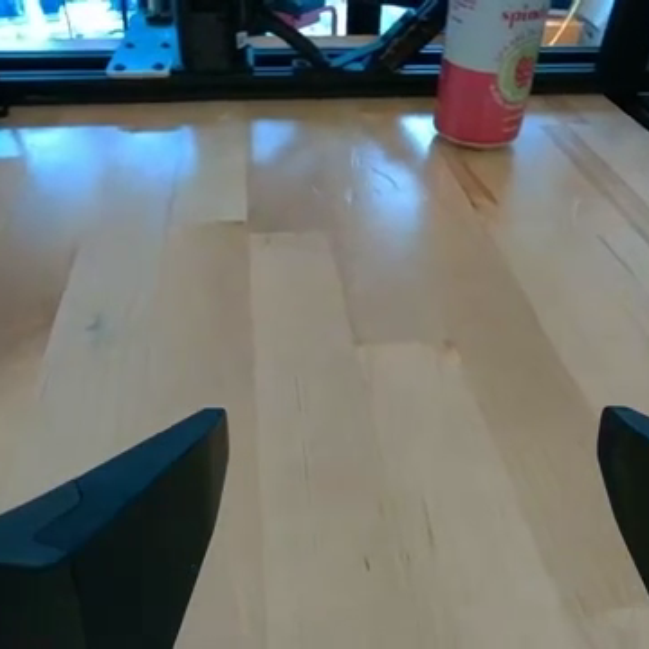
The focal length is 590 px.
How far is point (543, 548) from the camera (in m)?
0.201
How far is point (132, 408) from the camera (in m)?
0.239
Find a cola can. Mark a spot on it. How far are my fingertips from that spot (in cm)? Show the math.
Where the fingertips would meet: at (403, 433), depth ≈ 11.0 cm
Cola can: at (494, 27), depth ≈ 36.8 cm
Ahead = object depth - fingertip depth = 36.8 - 11.0 = 25.8 cm
Right of the fingertips ≈ 8.2 cm
Down from the fingertips ≈ -21.2 cm
Distance = √(ahead² + right² + down²) = √(25.8² + 8.2² + (-21.2)²) = 34.4 cm
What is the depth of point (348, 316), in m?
0.288
